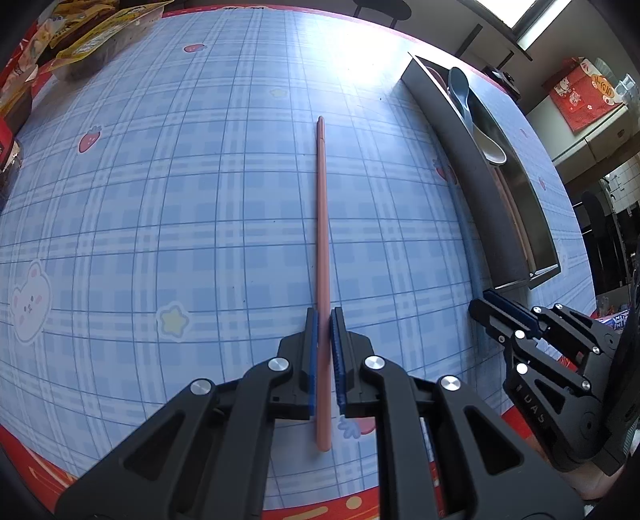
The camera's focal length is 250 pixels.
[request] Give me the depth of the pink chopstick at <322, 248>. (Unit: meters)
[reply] Approximately 0.141 m.
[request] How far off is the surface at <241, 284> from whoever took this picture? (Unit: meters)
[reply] It's roughly 0.126 m from the lens.
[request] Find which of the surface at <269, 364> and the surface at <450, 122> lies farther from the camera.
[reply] The more distant is the surface at <450, 122>.
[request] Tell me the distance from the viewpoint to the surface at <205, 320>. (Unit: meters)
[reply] Roughly 0.115 m from the viewpoint.
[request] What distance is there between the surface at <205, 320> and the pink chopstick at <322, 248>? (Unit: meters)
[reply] Just about 0.076 m.
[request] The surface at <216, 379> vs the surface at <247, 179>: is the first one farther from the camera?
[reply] No.
